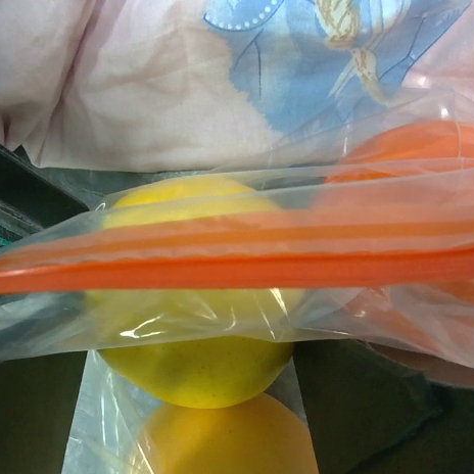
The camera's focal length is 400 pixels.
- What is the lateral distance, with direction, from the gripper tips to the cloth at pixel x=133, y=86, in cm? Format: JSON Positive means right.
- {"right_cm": -2.3}
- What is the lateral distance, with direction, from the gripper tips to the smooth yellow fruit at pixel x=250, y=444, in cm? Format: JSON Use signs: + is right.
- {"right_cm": 2.1}
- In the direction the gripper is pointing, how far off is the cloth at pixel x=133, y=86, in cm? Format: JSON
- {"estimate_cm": 7.5}
